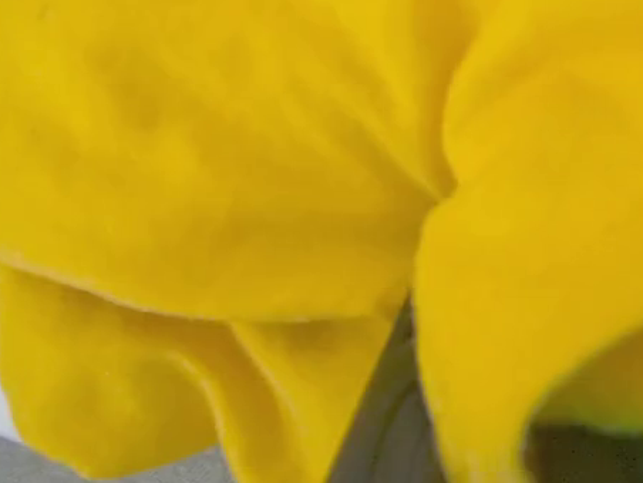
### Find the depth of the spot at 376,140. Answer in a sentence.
Relative to the camera, the spot at 376,140 sits at a depth of 10 centimetres.

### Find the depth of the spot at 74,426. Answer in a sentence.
Relative to the camera, the spot at 74,426 sits at a depth of 13 centimetres.

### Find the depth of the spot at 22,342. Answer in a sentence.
Relative to the camera, the spot at 22,342 sits at a depth of 13 centimetres.

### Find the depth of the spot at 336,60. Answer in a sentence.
Relative to the camera, the spot at 336,60 sits at a depth of 9 centimetres.

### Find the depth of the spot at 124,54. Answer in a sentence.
Relative to the camera, the spot at 124,54 sits at a depth of 11 centimetres.

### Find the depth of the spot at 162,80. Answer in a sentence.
Relative to the camera, the spot at 162,80 sits at a depth of 11 centimetres.

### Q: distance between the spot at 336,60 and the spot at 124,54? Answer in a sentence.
In the real scene, the spot at 336,60 and the spot at 124,54 are separated by 4 centimetres, point to point.

